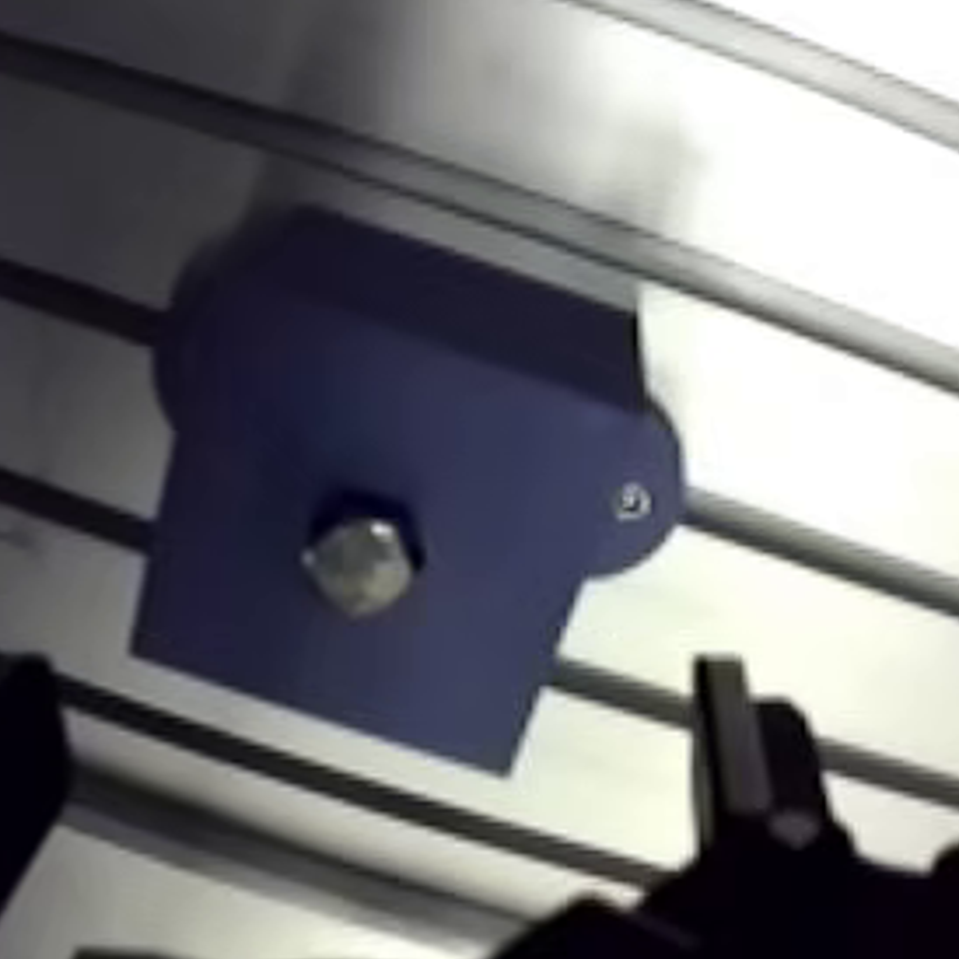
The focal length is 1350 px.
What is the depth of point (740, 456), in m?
0.29
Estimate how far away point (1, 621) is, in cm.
31.3
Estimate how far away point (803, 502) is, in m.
0.30
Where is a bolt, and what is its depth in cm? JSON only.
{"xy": [358, 558], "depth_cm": 21.7}
